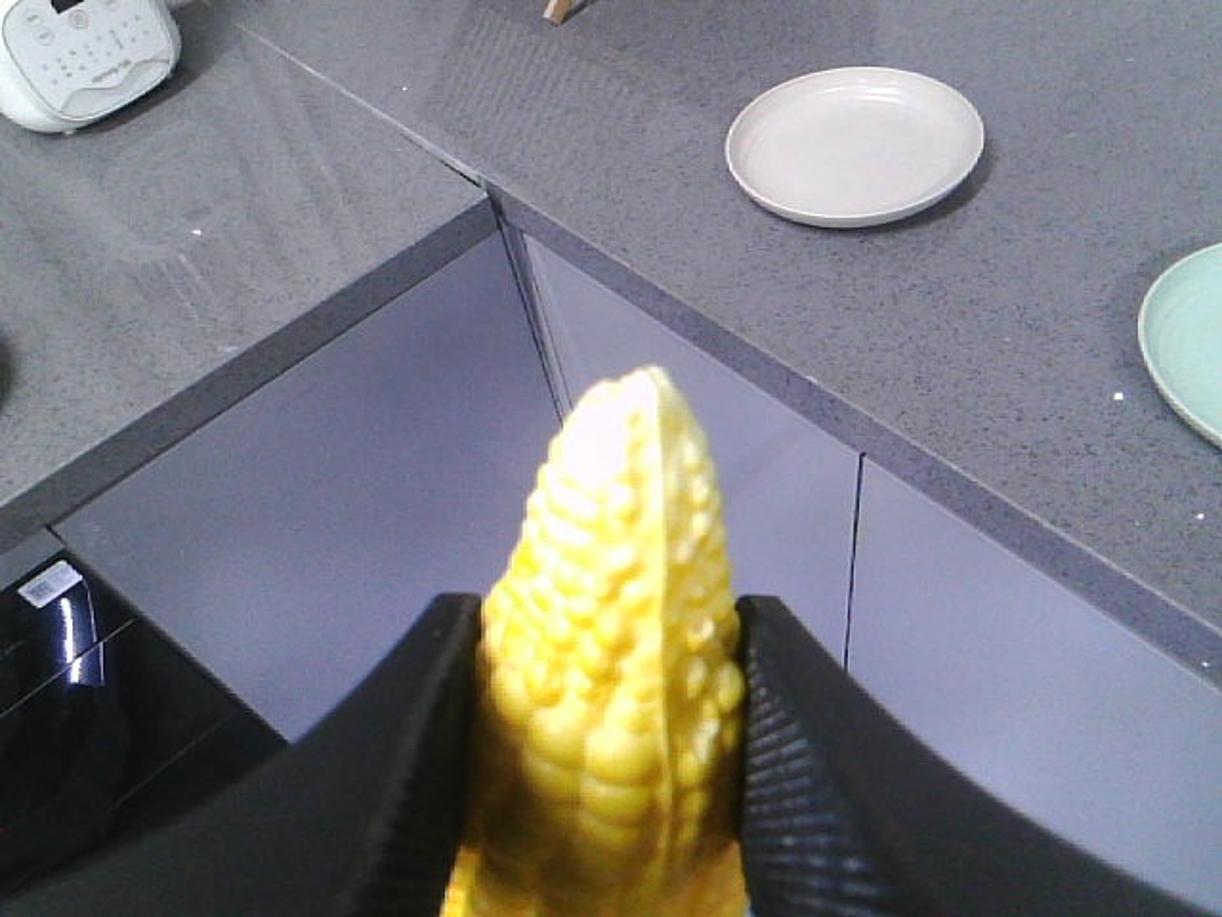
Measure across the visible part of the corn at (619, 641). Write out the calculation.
True size ≈ 2.9 cm
Edge pixels: (482, 641), (736, 641)
Apparent size = 736 - 482 = 254 px
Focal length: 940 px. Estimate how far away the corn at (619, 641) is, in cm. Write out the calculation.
Distance = focal length × true size / apparent size = 940 × 2.9 / 254 = 10.7 cm
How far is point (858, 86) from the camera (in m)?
0.798
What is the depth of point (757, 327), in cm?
66.8
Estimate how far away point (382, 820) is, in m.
0.071
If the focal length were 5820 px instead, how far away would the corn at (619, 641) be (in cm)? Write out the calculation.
Distance = focal length × true size / apparent size = 5820 × 2.9 / 254 = 66.4 cm
